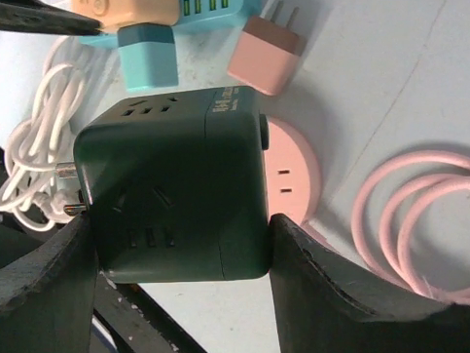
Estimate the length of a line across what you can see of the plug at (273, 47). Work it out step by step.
Actual size ≈ 4.3 cm
Opposite edges: (242, 33), (298, 58)
Size in the image = √((298 - 242)² + (58 - 33)²) = 61 px
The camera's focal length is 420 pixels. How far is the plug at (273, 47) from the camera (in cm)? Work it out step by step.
Depth = focal length · actual size / size in the image = 420 · 4.3 / 61 = 29.6 cm
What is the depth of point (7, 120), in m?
0.475
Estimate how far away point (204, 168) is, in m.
0.121
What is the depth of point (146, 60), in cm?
28.8
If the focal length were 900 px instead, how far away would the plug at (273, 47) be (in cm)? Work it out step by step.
Depth = focal length · actual size / size in the image = 900 · 4.3 / 61 = 63.4 cm
